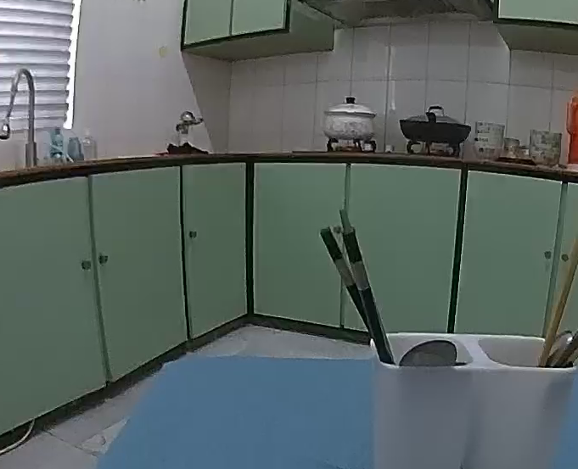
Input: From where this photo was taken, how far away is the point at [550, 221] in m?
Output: about 1.63 meters
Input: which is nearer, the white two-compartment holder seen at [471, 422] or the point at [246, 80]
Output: the white two-compartment holder seen at [471, 422]
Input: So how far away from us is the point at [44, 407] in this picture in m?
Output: about 1.41 meters
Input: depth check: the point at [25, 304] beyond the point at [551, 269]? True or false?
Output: false
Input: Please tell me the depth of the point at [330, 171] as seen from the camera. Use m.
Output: about 2.06 meters
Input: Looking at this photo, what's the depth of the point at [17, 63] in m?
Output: about 1.78 meters
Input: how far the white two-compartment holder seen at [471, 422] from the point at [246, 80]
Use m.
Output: about 2.74 meters
